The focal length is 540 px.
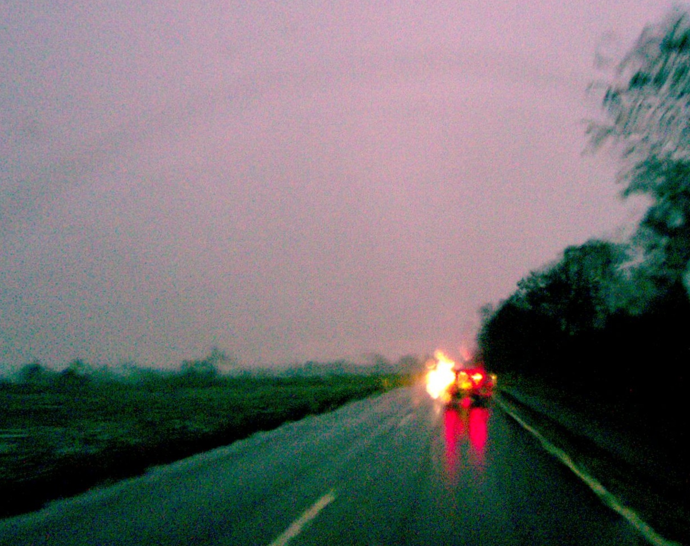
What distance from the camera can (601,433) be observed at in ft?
39.2

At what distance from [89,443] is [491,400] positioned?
52.0ft

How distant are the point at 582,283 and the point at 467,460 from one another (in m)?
21.5

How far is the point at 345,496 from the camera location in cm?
645

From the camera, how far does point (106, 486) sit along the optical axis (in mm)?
8271

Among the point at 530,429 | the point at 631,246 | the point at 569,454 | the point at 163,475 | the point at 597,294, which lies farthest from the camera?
the point at 597,294

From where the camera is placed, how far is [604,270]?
34.9 metres

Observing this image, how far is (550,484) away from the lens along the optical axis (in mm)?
6217

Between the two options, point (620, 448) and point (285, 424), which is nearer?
point (620, 448)

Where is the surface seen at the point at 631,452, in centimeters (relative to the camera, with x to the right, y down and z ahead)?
(544, 331, 918)

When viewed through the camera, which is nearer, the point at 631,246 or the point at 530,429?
the point at 530,429

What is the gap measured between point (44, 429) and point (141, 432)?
8.81 m

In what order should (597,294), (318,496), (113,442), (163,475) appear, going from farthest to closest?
1. (597,294)
2. (113,442)
3. (163,475)
4. (318,496)

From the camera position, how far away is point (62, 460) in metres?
18.0

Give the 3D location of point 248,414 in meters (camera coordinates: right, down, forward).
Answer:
(-5.69, 8.68, 34.35)

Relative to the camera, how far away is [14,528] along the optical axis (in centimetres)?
664

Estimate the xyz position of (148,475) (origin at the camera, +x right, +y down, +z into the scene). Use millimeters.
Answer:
(-3159, 3324, 9369)

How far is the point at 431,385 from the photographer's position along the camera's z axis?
2114cm

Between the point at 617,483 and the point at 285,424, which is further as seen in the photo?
the point at 285,424

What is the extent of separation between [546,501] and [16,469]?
54.7ft

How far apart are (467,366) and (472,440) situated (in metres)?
2.95

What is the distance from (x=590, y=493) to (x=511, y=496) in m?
1.22

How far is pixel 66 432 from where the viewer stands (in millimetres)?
28618
